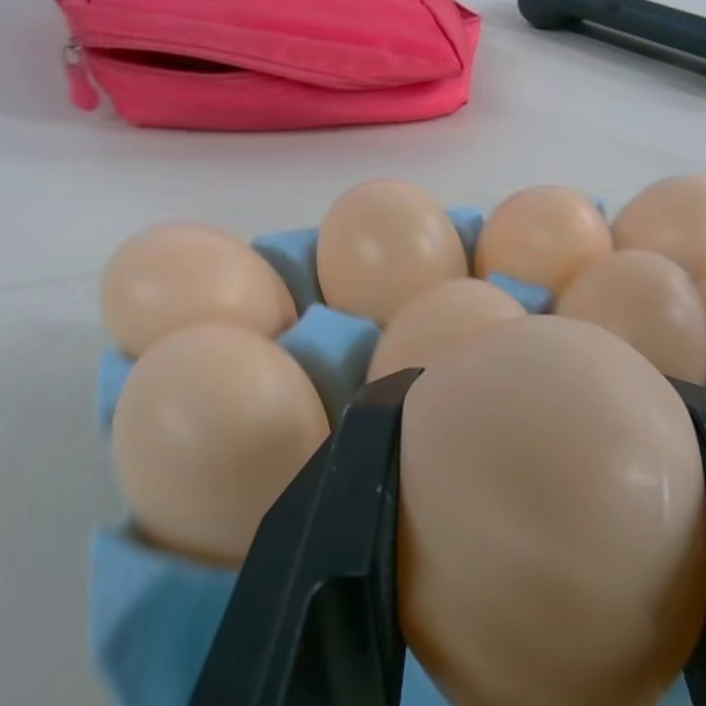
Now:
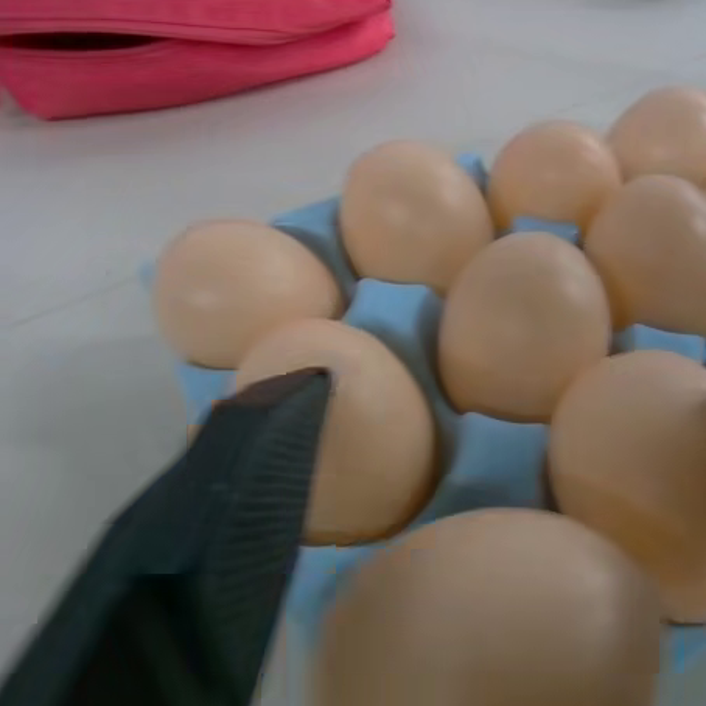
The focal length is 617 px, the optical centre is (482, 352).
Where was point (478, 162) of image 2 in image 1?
[478, 218]
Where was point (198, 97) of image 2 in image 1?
[268, 127]
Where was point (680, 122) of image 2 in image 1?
[693, 208]
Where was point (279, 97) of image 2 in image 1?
[343, 138]
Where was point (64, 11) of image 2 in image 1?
[164, 38]
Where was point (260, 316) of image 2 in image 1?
[200, 318]
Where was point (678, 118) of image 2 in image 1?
[692, 205]
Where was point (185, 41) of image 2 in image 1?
[264, 76]
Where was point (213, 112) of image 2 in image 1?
[279, 143]
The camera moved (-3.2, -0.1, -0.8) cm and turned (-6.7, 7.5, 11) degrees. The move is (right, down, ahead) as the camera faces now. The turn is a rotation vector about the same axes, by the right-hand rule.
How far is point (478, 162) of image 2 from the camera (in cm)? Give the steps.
In image 1: (478, 218)
Lens distortion: small
Without the rotation = (478, 218) rotated by (6.7, -7.5, -11) degrees = (362, 150)
Parallax in x = 362 - 478 = -116 px
Pixels from centre = 362 - 482 = -120 px
Depth = (focal length · move right - pixels from centre · move ahead) / parallax = (617 · (-3.2) - (-120) · (-0.8)) / (-116) = (-1974.4 - 96) / (-116) = -2070.4 / (-116) = 17.8 cm
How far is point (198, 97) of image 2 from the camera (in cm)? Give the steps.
In image 1: (268, 127)
Lens distortion: small
Without the rotation = (268, 127) rotated by (6.7, -7.5, -11) degrees = (107, 84)
Parallax in x = 107 - 198 = -91 px
Pixels from centre = 107 - 482 = -375 px
Depth = (focal length · move right - pixels from centre · move ahead) / parallax = (617 · (-3.2) - (-375) · (-0.8)) / (-91) = (-1974.4 - 300) / (-91) = -2274.4 / (-91) = 25.0 cm
